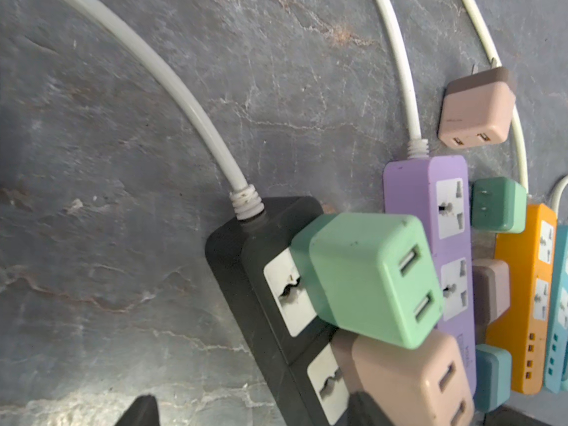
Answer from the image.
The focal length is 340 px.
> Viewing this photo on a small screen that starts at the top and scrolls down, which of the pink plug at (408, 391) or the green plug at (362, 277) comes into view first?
the green plug
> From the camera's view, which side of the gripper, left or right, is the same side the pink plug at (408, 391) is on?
right
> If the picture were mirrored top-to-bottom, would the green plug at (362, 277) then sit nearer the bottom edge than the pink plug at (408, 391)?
yes
